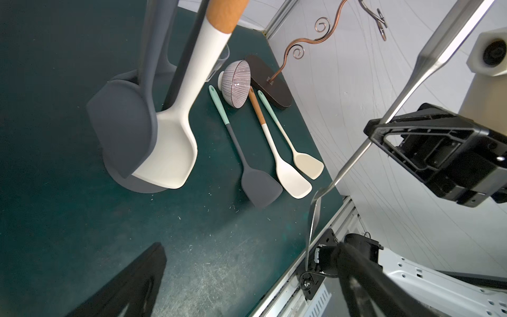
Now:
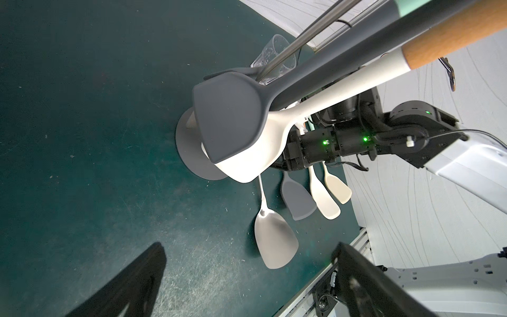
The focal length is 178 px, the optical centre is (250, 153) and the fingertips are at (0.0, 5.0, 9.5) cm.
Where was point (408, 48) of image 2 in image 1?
[208, 13]
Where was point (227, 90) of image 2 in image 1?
[112, 100]
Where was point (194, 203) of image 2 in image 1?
[138, 221]
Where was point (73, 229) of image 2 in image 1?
out of view
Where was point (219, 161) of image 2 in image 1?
[129, 175]
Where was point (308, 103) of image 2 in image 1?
[180, 94]
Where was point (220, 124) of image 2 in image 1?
[116, 137]
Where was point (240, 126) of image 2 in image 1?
[134, 134]
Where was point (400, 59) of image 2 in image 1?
[208, 25]
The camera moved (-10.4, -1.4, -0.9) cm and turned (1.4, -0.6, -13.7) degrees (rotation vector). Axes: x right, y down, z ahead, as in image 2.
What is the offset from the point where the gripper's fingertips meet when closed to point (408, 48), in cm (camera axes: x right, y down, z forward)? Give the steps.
Same point in image 1: (208, 13)
Lens distortion: small
Corrected for the turn = (208, 13) rotated by (-1.4, 0.6, 13.7) degrees = (244, 14)
Shift in x = 244 - 408 = -164 px
Pixels from centre = 244 - 250 = -6 px
Depth = (focal length * move right - pixels from centre * move ahead) / shift = (178 * (-10.4) - (-6) * (-0.9)) / (-164) = (-1851.2 - 5.4) / (-164) = -1856.6 / (-164) = 11.3 cm
Right of the camera ≈ 10.1 cm
Down from the camera ≈ -6.2 cm
Offset = (right, down, depth) - fingertips = (10.1, -6.2, 11.3) - (0.0, 5.0, 9.5) = (10.1, -11.2, 1.8) cm
If I closed now, would that point be between the fingertips? no
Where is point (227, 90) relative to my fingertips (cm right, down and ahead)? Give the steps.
Same point in image 1: (112, 100)
Lens distortion: small
Corrected for the turn = (112, 100) rotated by (-1.4, 0.6, 13.7) degrees = (132, 75)
Shift in x = 132 - 227 = -95 px
Pixels from centre = 132 - 250 = -118 px
Depth = (focal length * move right - pixels from centre * move ahead) / shift = (178 * (-10.4) - (-118) * (-0.9)) / (-95) = (-1851.2 - 106.2) / (-95) = -1957.4 / (-95) = 20.6 cm
Right of the camera ≈ -2.7 cm
Down from the camera ≈ -6.8 cm
Offset = (right, down, depth) - fingertips = (-2.7, -6.8, 20.6) - (0.0, 5.0, 9.5) = (-2.7, -11.8, 11.1) cm
If I closed now, would that point be between the fingertips? no
